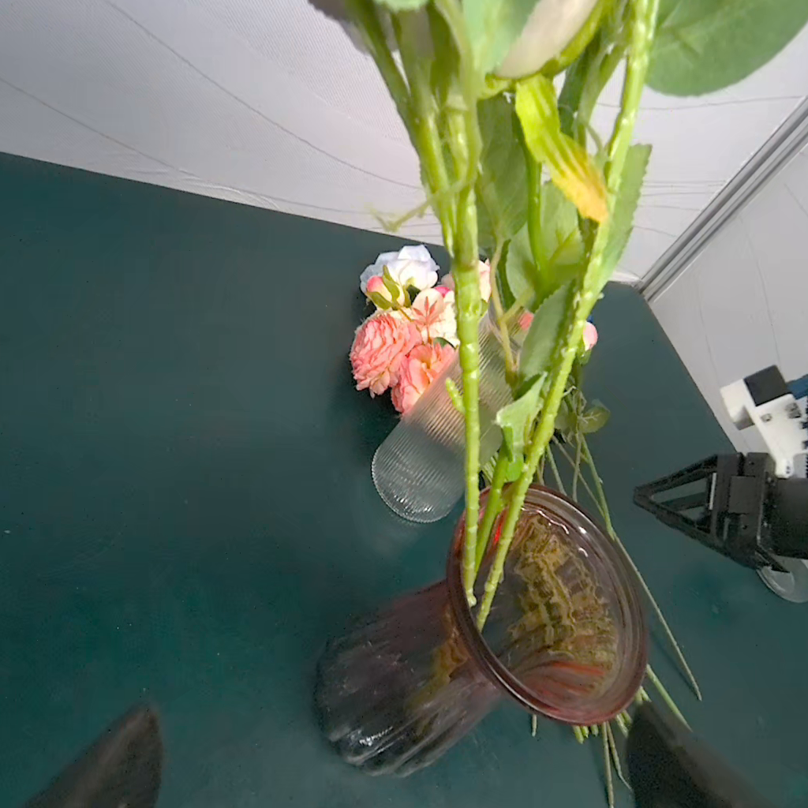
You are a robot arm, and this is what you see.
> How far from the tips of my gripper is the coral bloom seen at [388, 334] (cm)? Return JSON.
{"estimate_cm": 41.0}
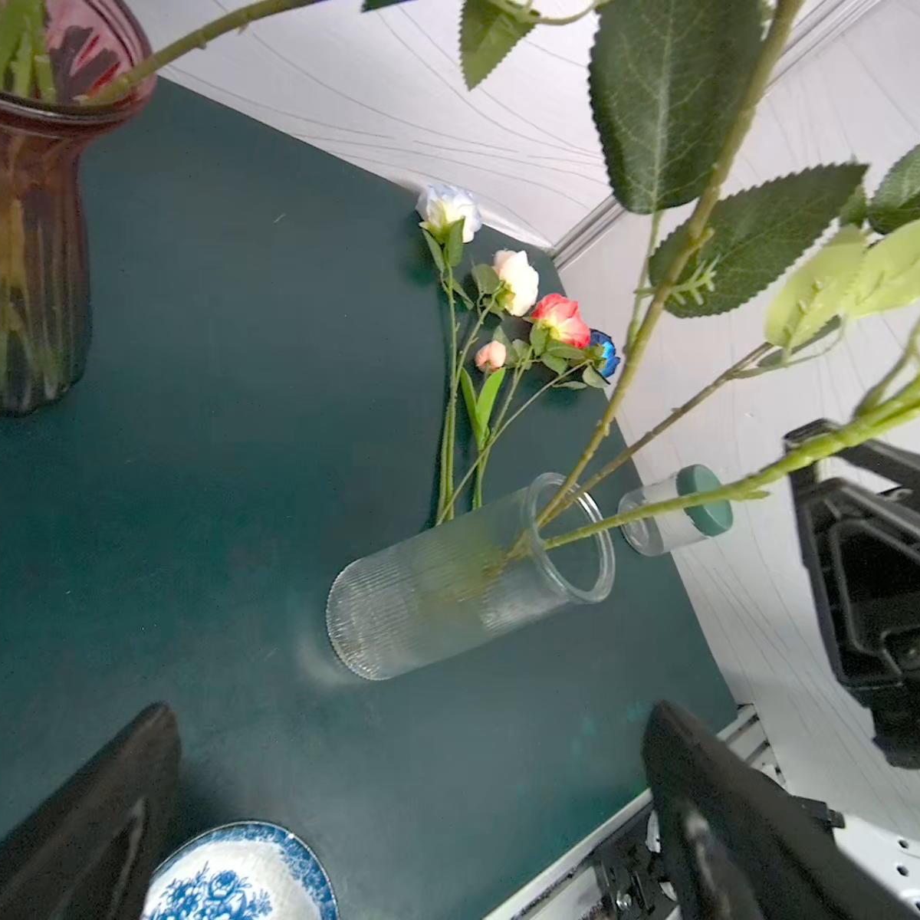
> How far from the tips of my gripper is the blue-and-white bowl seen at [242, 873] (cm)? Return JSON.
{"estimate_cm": 25.8}
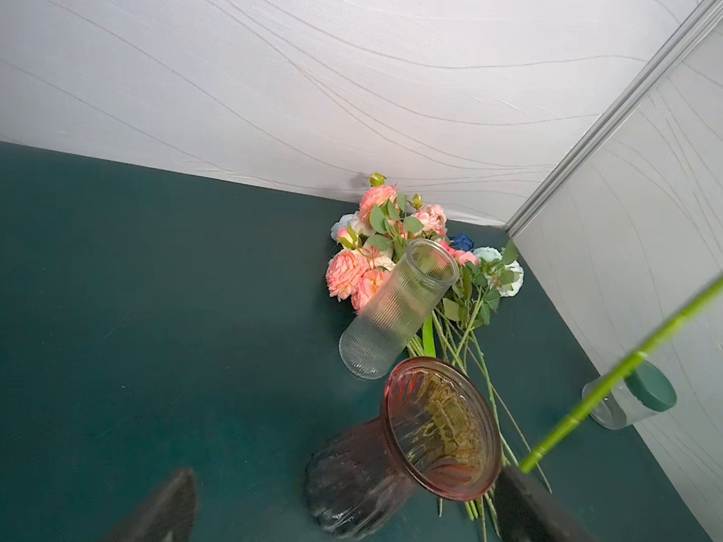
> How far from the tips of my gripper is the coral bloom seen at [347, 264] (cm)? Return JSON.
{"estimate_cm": 43.3}
